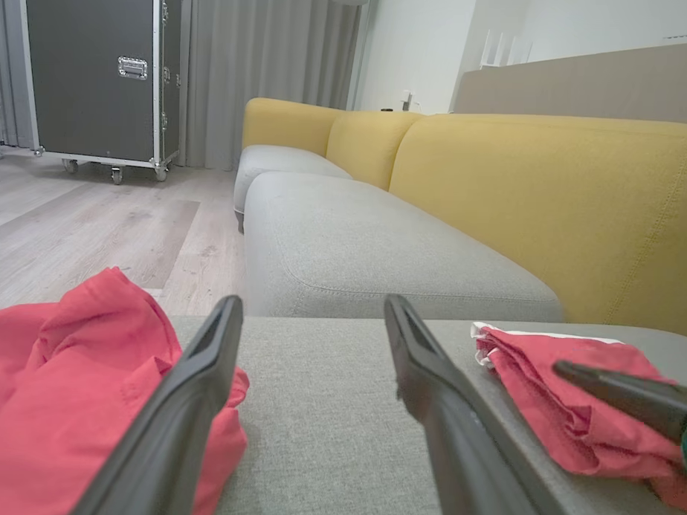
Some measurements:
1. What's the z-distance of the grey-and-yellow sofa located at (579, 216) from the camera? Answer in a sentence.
From the lens, the grey-and-yellow sofa located at (579, 216) is about 0.77 m away.
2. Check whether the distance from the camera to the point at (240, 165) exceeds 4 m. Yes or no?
no
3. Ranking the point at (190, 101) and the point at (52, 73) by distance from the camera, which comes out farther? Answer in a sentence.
Of the point at (190, 101) and the point at (52, 73), the one sitting further away is the point at (190, 101).
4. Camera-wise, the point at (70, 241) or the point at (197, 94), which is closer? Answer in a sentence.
The point at (70, 241) and the point at (197, 94) differ in depth, and the closer of them is the point at (70, 241).
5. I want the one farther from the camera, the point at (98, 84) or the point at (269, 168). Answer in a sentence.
Between the point at (98, 84) and the point at (269, 168), the more distant from the lens is the point at (98, 84).
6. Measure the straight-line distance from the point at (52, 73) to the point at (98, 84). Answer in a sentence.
The straight-line distance between the point at (52, 73) and the point at (98, 84) is 0.24 m.
